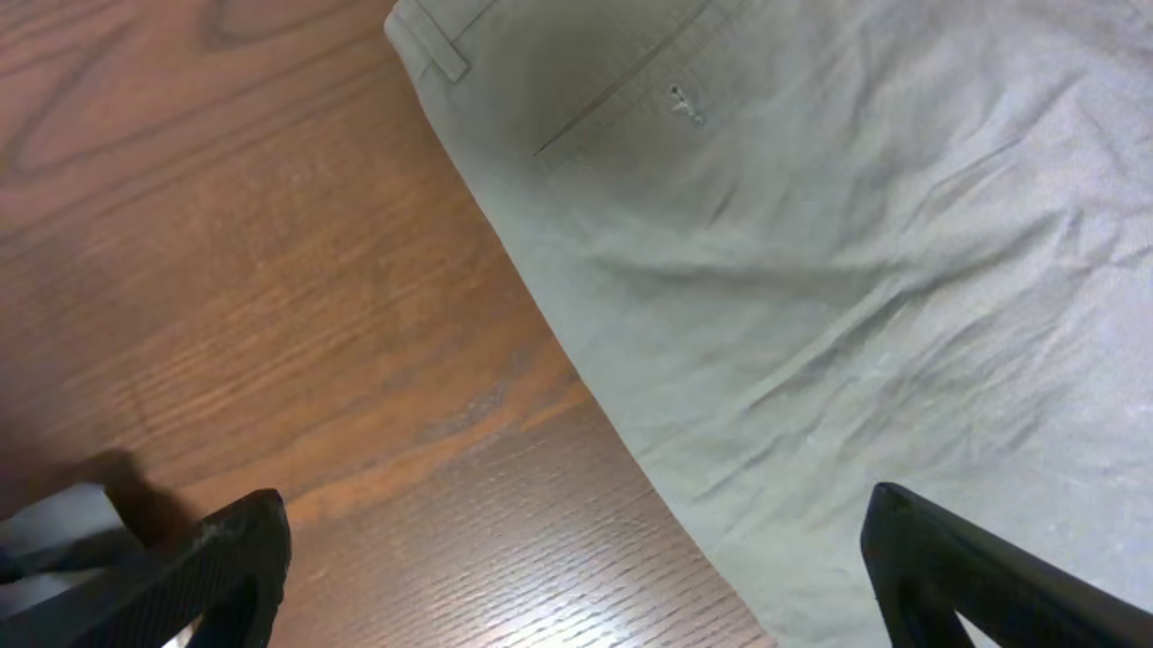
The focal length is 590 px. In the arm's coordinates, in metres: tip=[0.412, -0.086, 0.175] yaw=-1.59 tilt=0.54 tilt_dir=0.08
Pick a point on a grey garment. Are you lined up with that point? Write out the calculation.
Grey garment: at (815, 189)
Where the gripper would land: (597, 436)
Gap right in the image ≈ 0.095 m
Gap up in the image ≈ 0.108 m
Image right, in the arm's axes = (cos(yaw), sin(yaw)) = (cos(-1.59), sin(-1.59)) = (-0.019, -1.000)
Image up, in the arm's axes = (-sin(yaw), cos(yaw)) = (1.000, -0.019)
Move = gap right × image right + gap up × image up = 0.095 × (-0.019, -1.000) + 0.108 × (1.000, -0.019) = (0.106, -0.097) m
Target = tip + move = (0.412, -0.086) + (0.106, -0.097) = (0.518, -0.183) m
Distance to move = √(0.106² + (-0.097)²) = 0.144 m
Lined up (within 0.02 m)? 0.144 ≥ 0.02, so no
